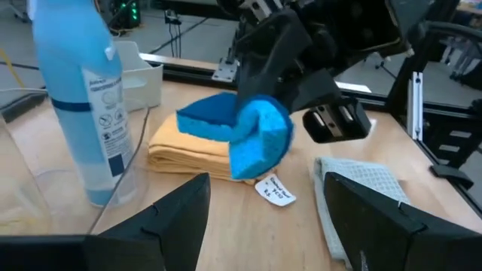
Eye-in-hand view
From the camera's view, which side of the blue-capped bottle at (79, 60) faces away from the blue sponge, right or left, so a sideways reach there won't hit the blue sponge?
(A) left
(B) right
(A) left
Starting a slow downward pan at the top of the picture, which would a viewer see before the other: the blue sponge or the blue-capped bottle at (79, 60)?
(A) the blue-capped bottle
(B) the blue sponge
(A) the blue-capped bottle
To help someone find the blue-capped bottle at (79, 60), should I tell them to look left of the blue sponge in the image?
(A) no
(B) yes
(B) yes
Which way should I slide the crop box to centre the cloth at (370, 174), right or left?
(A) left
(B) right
(B) right
